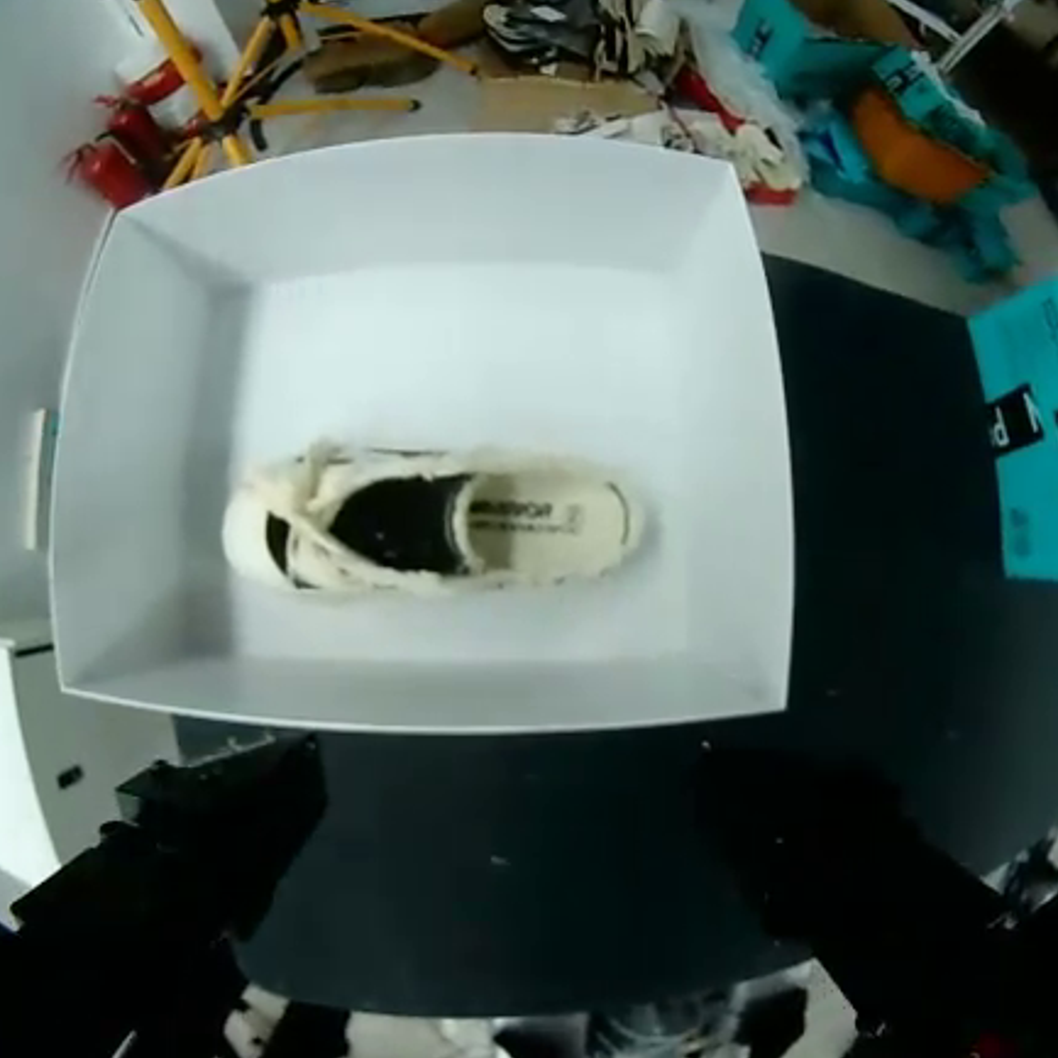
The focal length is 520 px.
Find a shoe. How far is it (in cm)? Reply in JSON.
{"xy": [335, 519], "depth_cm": 27.7}
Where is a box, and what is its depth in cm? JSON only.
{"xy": [467, 291], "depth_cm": 34.3}
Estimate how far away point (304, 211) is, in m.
0.258
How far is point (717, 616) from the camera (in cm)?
29.0
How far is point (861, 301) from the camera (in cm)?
34.8
